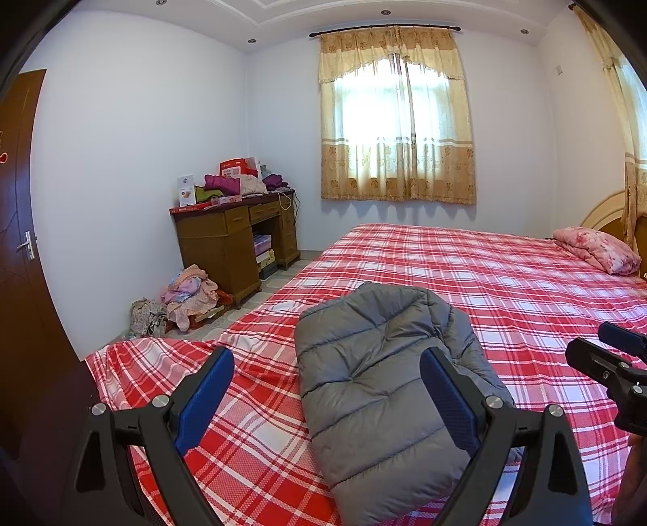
Can you see a grey padded jacket? Write 1 for yes and 0 for no.
Answer:
1
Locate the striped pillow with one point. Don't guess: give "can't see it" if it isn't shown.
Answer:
can't see it
closer to camera: the red plaid bed at pixel x=506, y=291 or the spot at pixel x=350, y=390? Don't guess: give "can't see it" if it isn't shown.
Answer:
spot at pixel x=350, y=390
Can you see a brown desk? Write 1 for yes and 0 for no.
Answer:
1
Measure the straight-line distance from the spot at pixel x=405, y=247 to the spot at pixel x=233, y=297. [centimeters]
Answer:
127.6
